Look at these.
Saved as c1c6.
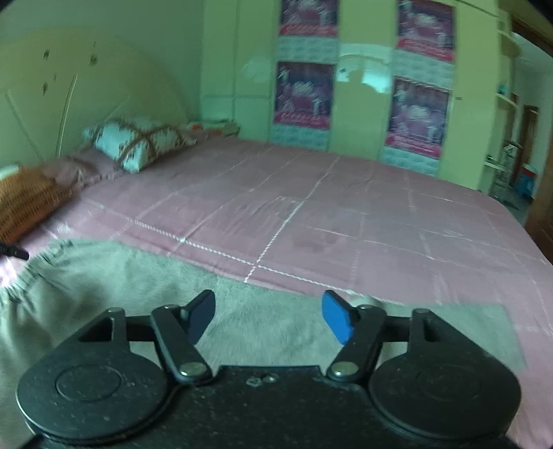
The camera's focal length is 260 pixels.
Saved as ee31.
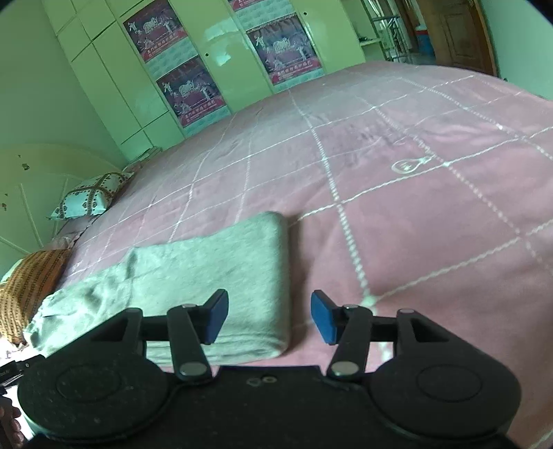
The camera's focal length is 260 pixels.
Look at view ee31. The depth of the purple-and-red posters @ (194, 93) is 160.0 cm.
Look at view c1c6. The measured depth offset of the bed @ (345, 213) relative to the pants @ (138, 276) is 22.7 cm.
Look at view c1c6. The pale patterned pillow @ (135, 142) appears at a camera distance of 77.8 cm.
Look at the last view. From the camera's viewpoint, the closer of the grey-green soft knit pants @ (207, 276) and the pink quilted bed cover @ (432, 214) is the pink quilted bed cover.
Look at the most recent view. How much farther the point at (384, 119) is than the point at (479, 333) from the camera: 29.5 cm.
